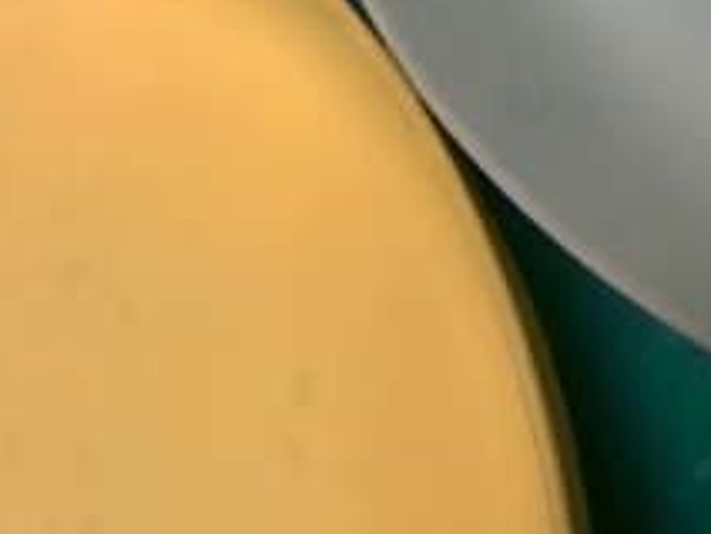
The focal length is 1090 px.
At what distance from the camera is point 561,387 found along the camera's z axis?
11.3 centimetres

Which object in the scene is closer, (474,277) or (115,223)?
(474,277)

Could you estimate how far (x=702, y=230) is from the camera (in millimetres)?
90

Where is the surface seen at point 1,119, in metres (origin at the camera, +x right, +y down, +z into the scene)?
(-0.046, -0.019, 0.157)

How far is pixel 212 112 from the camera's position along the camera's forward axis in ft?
0.440

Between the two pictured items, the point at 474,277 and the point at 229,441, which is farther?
the point at 229,441

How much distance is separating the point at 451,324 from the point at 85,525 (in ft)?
0.202

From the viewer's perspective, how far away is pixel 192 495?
0.136 m

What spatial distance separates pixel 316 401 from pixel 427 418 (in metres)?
0.015

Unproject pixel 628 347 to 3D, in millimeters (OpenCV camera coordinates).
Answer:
(28, 8, 110)

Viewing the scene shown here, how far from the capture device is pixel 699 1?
0.101 m

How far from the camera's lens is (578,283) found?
0.370 feet

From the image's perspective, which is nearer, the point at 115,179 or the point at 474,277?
the point at 474,277

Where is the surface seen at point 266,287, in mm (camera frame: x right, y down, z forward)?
(-9, 2, 129)

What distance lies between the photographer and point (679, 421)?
0.106 metres

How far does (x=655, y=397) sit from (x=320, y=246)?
4.1 centimetres

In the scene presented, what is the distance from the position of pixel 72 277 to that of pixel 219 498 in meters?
0.037

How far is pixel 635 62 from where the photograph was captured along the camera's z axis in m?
0.102

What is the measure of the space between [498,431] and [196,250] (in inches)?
1.82

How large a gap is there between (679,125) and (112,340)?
0.079 m

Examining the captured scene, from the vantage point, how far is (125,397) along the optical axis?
0.143 metres
